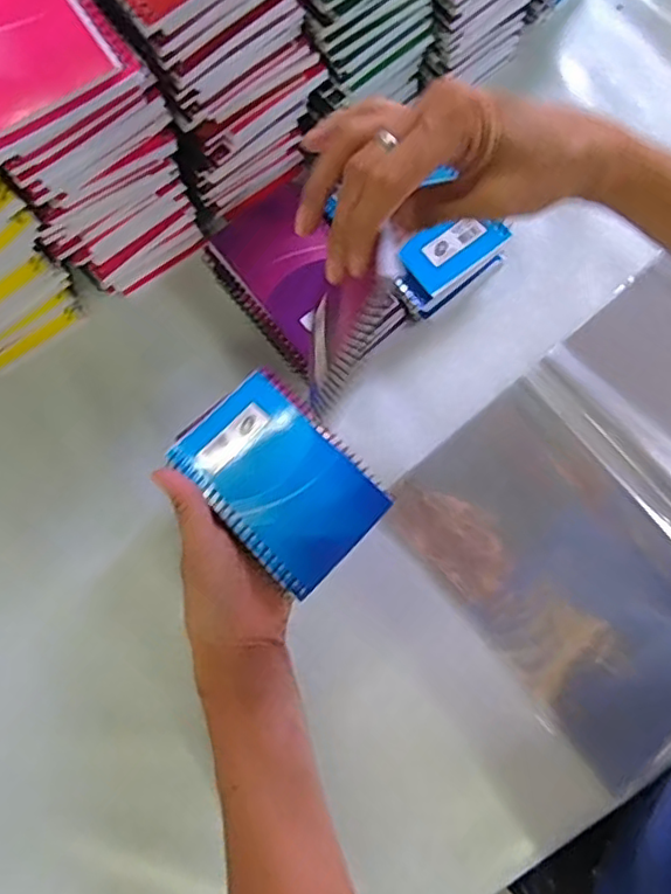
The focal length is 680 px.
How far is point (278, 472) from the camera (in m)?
0.427
